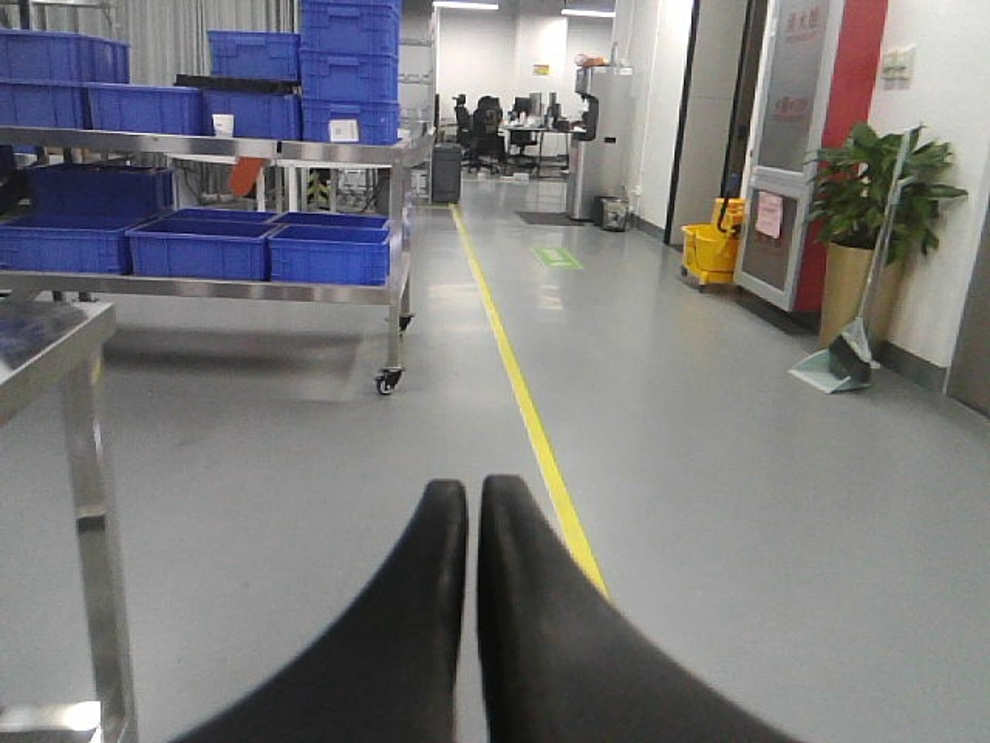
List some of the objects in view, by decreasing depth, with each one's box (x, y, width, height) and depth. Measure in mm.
1. green potted plant: [809, 122, 158, 223], 3220 mm
2. blue plastic crate: [272, 212, 118, 20], 3147 mm
3. dustpan: [789, 133, 125, 260], 3119 mm
4. blue plastic crate: [26, 164, 147, 54], 2871 mm
5. blue plastic crate: [269, 224, 121, 62], 2681 mm
6. blue plastic crate: [207, 31, 93, 49], 2657 mm
7. blue plastic crate: [127, 218, 151, 62], 2645 mm
8. blue plastic crate: [303, 99, 98, 47], 2642 mm
9. blue plastic crate: [0, 214, 136, 60], 2627 mm
10. blue plastic crate: [203, 88, 99, 53], 2618 mm
11. blue plastic crate: [300, 50, 99, 52], 2615 mm
12. blue plastic crate: [0, 79, 88, 49], 2587 mm
13. white cup: [212, 113, 22, 25], 2571 mm
14. blue plastic crate: [0, 29, 130, 53], 2561 mm
15. blue plastic crate: [87, 84, 119, 52], 2560 mm
16. metal shelving rack: [0, 127, 433, 268], 2517 mm
17. metal table: [0, 300, 136, 443], 779 mm

